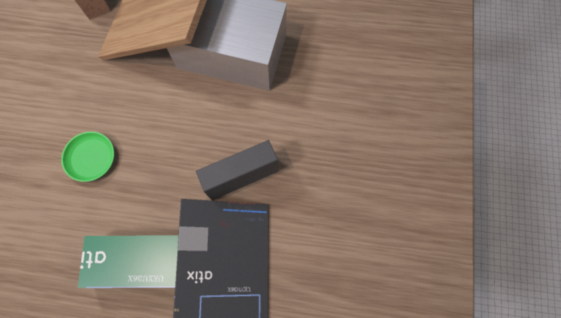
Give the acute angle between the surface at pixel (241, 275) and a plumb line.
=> roughly 68°
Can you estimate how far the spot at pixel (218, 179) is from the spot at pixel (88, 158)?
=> roughly 6.2 in
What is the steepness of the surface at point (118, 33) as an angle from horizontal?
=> roughly 35°
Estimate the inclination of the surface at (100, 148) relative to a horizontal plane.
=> roughly 0°
